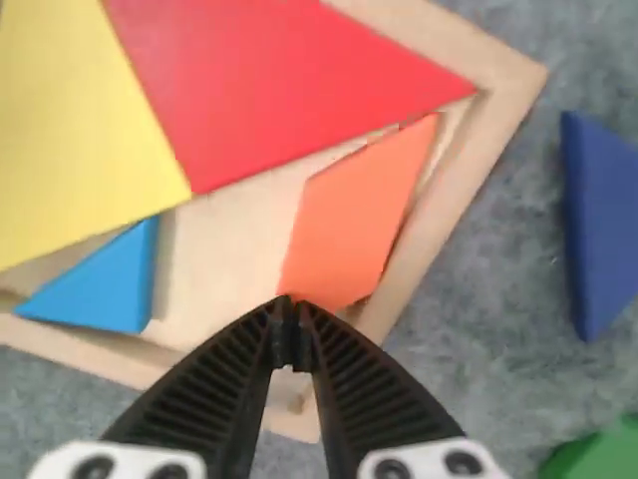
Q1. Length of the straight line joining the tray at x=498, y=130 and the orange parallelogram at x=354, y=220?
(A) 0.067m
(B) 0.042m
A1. B

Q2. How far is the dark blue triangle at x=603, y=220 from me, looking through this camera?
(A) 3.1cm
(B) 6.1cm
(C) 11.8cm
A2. C

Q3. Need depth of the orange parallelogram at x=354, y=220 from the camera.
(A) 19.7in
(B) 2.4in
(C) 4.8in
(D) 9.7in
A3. C

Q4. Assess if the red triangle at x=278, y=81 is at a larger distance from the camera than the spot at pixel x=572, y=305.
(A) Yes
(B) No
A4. B

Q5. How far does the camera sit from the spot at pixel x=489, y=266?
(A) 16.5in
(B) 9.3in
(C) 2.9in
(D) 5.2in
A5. D

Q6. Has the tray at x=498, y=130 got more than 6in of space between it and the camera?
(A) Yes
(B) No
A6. B

